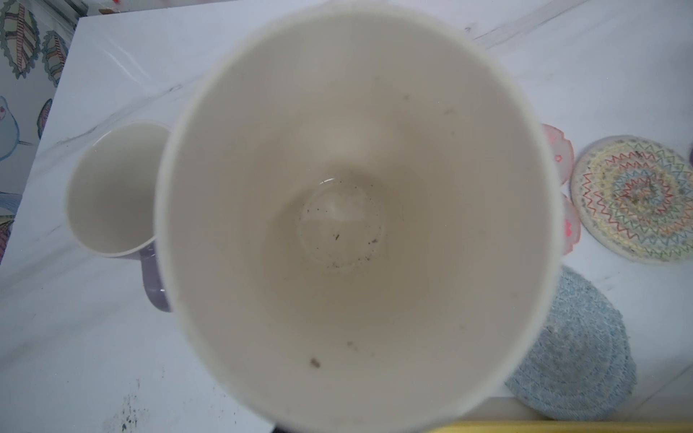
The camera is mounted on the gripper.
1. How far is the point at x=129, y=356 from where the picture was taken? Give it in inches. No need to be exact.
9 inches
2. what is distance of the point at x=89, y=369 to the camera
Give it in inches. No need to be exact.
9 inches
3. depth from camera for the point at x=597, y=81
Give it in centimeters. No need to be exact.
25 centimeters
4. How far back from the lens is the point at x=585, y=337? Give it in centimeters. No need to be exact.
19 centimeters
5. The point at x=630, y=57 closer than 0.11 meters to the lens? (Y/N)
N
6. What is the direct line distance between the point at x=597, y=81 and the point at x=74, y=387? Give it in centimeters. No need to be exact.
57 centimeters
